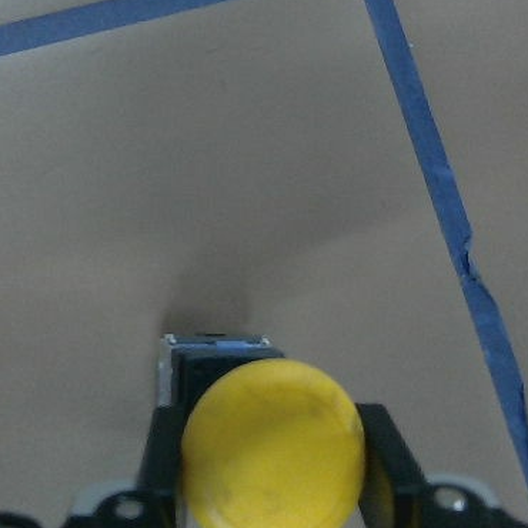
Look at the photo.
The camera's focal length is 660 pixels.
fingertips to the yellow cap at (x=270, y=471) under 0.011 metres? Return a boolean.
False
